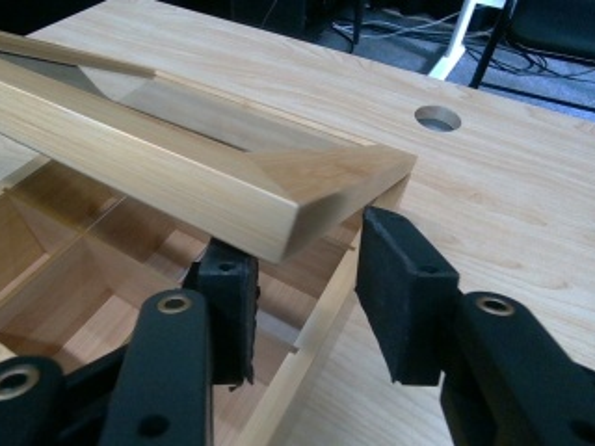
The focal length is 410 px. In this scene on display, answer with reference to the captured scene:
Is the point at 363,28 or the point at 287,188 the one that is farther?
the point at 363,28

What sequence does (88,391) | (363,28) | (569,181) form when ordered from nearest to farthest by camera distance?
(88,391) → (569,181) → (363,28)

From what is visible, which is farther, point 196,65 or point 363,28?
point 363,28

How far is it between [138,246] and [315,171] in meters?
0.215

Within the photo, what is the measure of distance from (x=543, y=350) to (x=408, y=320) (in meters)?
0.022

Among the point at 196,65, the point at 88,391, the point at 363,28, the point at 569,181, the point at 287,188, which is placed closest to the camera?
the point at 88,391

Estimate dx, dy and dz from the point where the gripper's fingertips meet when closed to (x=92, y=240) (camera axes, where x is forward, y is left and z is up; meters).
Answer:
(0.110, 0.118, -0.004)

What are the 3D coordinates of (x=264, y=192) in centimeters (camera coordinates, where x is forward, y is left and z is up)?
(7.5, 0.6, 0.6)

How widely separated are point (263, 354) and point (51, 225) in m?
0.153

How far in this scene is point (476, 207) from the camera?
1.195 ft

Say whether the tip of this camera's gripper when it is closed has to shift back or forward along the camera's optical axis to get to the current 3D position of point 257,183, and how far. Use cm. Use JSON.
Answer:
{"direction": "back", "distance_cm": 3.5}

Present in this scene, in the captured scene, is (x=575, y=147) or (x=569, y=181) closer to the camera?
(x=569, y=181)

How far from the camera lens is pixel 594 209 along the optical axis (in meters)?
0.372

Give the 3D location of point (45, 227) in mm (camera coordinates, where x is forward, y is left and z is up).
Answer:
(248, 162, -3)

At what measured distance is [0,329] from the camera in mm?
198

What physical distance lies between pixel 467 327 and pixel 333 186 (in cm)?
4.3

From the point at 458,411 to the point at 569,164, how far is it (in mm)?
427

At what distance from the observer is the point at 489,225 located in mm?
351

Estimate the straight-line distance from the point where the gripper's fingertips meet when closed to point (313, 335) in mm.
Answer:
95

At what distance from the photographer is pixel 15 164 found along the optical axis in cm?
36.5

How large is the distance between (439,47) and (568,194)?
5.720 feet

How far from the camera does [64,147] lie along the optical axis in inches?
3.66

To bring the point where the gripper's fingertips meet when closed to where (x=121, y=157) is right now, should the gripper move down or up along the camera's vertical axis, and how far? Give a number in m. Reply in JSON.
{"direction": "up", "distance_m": 0.021}

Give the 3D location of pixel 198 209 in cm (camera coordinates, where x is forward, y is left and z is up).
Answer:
(8.3, 2.1, 0.3)

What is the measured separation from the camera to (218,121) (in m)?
0.294

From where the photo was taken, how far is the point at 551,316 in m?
0.296

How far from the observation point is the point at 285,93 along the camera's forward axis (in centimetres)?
47.1
